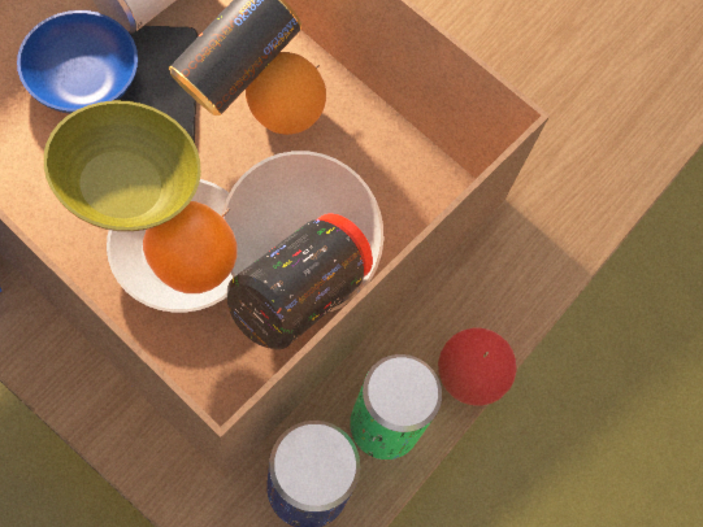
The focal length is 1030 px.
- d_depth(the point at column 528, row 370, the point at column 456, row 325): 922 mm.
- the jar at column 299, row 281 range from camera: 884 mm.
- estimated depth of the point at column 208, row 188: 1009 mm.
